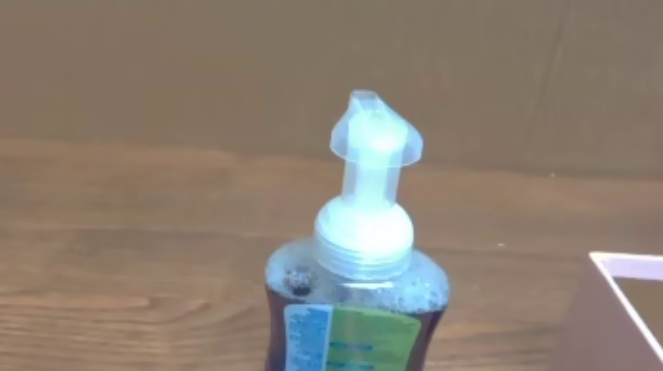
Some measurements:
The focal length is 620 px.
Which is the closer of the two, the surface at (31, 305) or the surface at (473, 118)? surface at (31, 305)
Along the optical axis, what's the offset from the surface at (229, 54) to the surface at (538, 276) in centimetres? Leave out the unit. -10.3
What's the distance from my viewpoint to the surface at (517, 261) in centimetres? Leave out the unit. 48.7
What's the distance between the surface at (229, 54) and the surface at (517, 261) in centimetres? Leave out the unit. 31.0
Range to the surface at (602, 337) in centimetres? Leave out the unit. 28.1
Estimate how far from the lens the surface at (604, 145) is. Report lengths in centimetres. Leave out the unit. 63.9
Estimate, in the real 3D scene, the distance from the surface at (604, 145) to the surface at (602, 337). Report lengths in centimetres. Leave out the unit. 40.0
